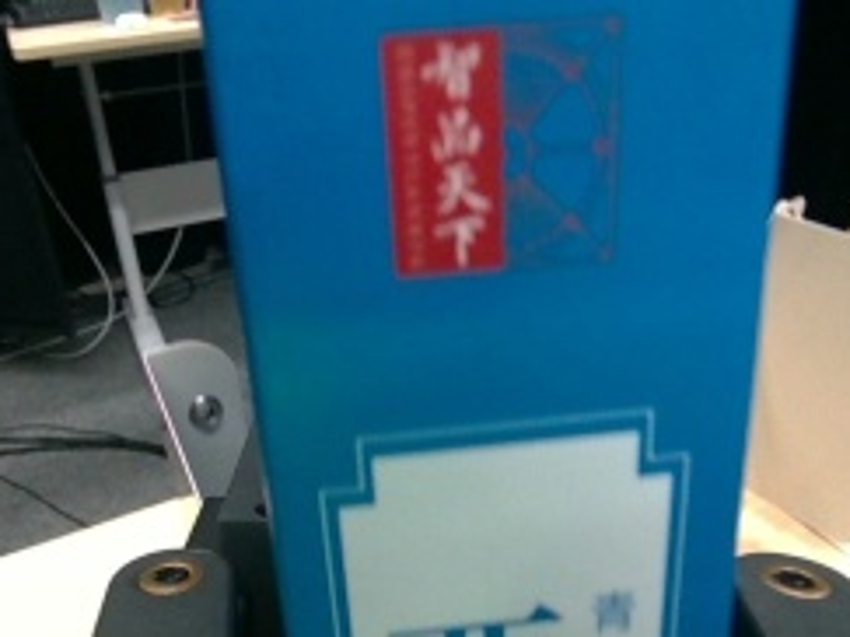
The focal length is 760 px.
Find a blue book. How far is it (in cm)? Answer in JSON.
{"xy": [501, 155], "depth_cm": 4.7}
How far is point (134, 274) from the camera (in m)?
1.88
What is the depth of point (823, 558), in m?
0.35
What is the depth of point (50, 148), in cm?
173.2
